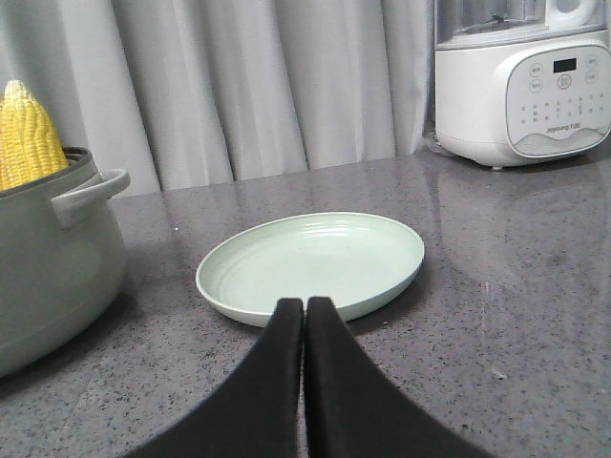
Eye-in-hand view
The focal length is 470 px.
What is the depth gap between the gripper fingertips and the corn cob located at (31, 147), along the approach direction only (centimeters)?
30.8 centimeters
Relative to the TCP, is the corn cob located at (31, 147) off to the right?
No
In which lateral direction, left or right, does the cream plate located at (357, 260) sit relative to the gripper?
Right
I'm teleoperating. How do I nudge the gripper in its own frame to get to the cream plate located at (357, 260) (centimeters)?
5.2 centimeters right, then 12.8 centimeters down, then 29.6 centimeters forward
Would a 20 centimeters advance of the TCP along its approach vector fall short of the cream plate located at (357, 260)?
Yes
